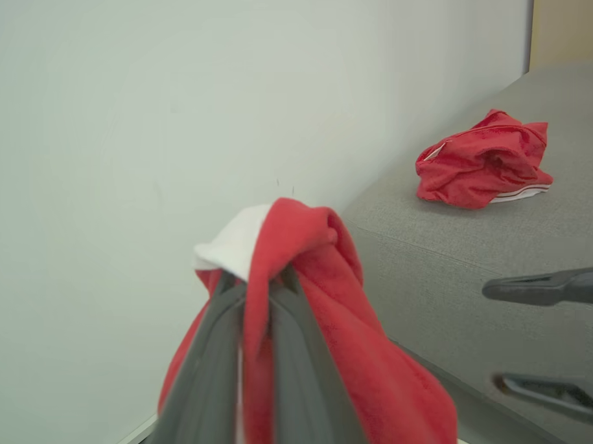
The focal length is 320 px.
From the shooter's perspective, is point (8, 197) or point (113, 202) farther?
point (113, 202)

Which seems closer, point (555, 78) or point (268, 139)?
point (268, 139)

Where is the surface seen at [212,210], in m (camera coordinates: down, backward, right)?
(-0.024, -0.587, -0.159)

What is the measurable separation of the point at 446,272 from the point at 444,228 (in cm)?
7.0

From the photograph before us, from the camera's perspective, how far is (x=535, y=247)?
0.436 m

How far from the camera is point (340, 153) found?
0.782m

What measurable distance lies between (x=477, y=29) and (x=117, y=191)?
1182 millimetres

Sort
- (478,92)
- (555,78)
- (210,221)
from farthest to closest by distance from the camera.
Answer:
(478,92), (555,78), (210,221)

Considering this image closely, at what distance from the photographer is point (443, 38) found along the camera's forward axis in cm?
94.6

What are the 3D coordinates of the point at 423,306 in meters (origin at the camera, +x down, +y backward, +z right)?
(0.133, -0.513, 0.199)

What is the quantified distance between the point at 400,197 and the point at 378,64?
0.393m

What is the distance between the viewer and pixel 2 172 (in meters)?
0.363

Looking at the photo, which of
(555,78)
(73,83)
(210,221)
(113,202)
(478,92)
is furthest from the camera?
(478,92)

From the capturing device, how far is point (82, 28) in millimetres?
391

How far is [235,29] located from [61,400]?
0.713 metres

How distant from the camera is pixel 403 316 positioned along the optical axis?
1.815 feet

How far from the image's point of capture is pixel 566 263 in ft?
1.344

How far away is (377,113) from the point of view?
83.8 cm

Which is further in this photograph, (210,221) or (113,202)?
(210,221)

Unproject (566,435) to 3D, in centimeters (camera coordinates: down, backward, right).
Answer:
(28.7, -42.8, 36.3)

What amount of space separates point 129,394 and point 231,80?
2.046 ft

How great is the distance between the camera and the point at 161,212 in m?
0.521

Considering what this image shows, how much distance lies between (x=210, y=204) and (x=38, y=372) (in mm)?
405
